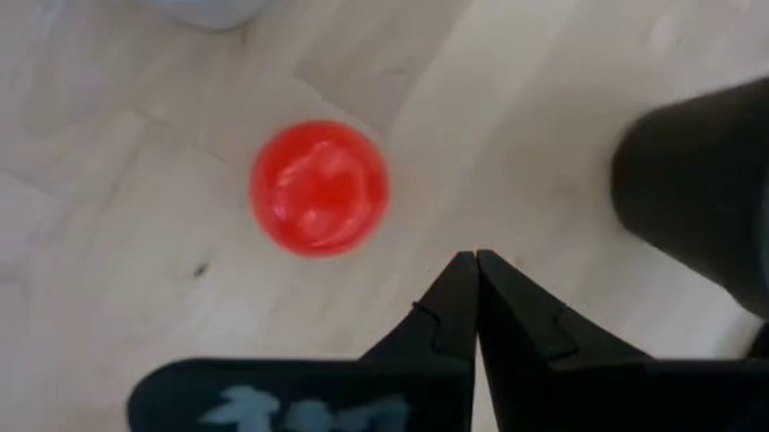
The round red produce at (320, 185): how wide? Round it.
Something like 5 centimetres.
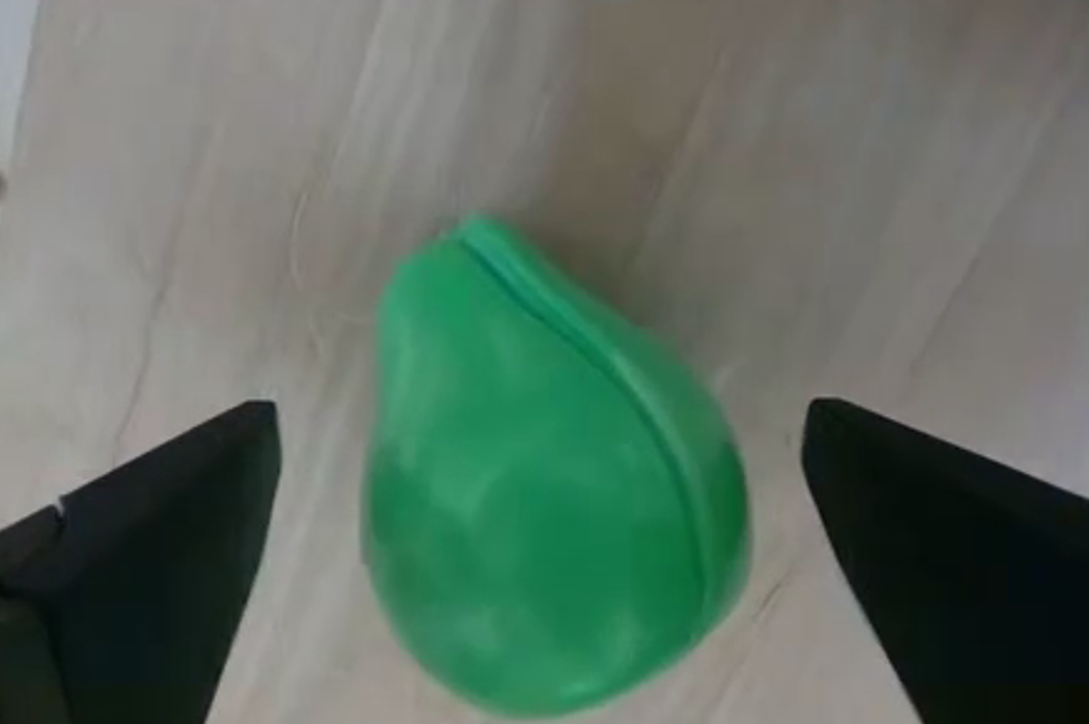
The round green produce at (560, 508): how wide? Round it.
Something like 5 centimetres.
